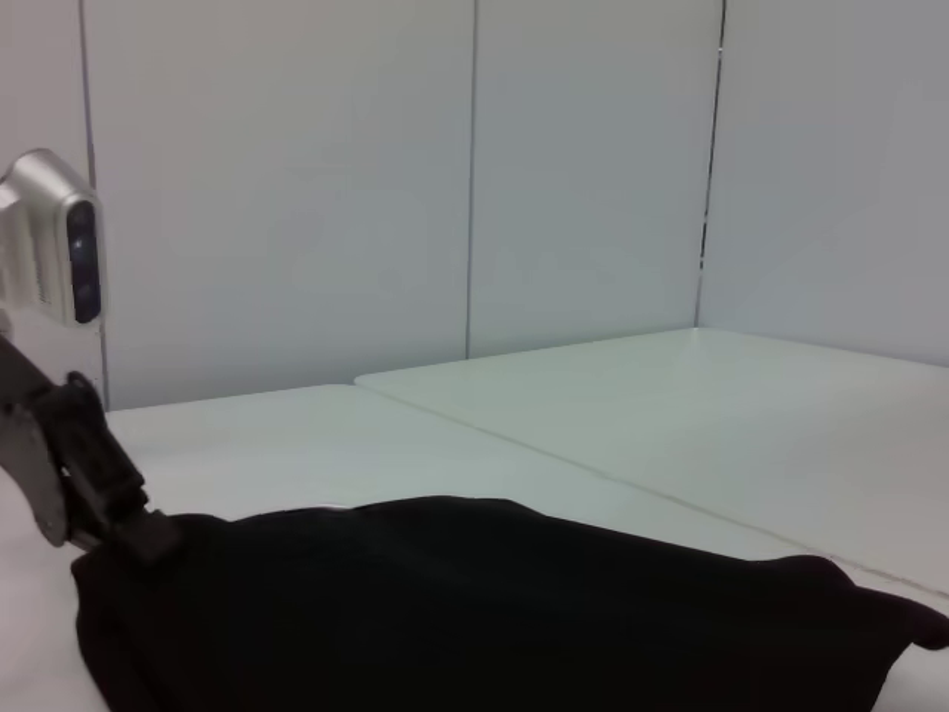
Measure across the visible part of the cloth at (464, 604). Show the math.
Actual size ~ 38.1 cm
Edge pixels: (80, 604), (918, 604)
Apparent size = 918 - 80 = 838 px
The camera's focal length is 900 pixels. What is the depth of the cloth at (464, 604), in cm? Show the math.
Distance = focal length * actual size / apparent size = 900 * 38.1 / 838 = 40.9 cm
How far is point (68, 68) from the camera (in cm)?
77.5
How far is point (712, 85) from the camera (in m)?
1.236
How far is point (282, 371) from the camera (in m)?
0.939
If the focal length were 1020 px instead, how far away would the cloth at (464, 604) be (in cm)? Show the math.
Distance = focal length * actual size / apparent size = 1020 * 38.1 / 838 = 46.4 cm
